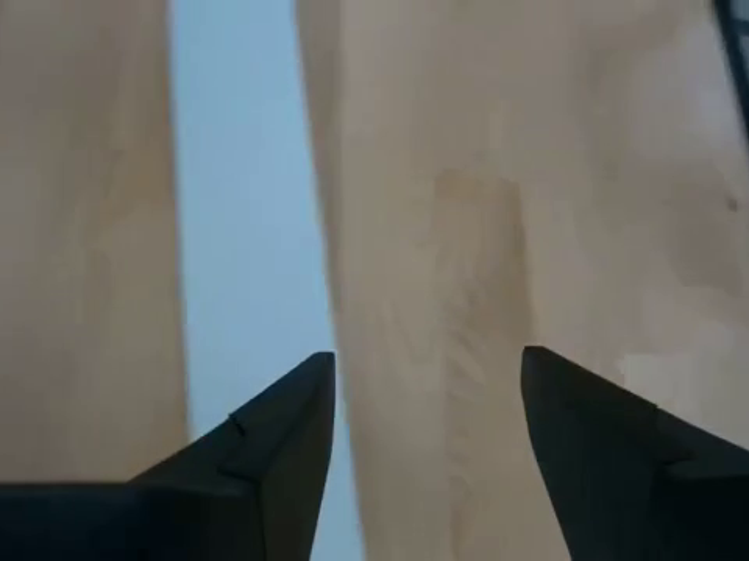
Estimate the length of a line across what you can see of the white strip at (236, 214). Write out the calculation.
Physical size ≈ 5.1 cm
Endpoints: (180, 218), (317, 210)
Apparent size = √((317 − 180)² + (218 − 210)²) = 137 px
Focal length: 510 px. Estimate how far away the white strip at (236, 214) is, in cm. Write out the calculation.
Depth = focal length × physical size / apparent size = 510 × 5.1 / 137 = 19.0 cm
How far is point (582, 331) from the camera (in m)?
0.224
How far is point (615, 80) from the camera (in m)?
0.277
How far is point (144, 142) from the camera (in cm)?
18.7
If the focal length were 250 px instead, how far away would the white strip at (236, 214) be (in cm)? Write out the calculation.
Depth = focal length × physical size / apparent size = 250 × 5.1 / 137 = 9.3 cm
